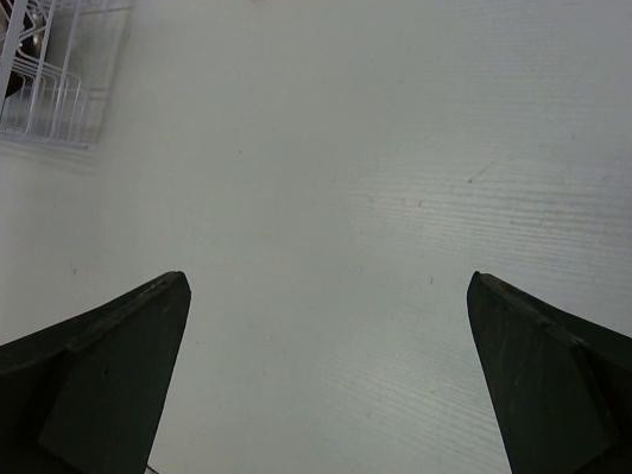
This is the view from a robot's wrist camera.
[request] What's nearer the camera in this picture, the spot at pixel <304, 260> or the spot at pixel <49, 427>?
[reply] spot at pixel <49, 427>
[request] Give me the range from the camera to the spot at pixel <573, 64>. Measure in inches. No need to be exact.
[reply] 10
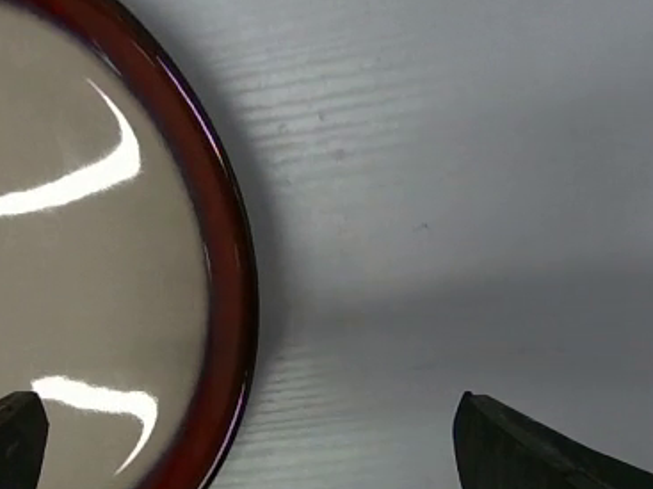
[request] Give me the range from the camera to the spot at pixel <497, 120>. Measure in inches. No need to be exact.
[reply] 7
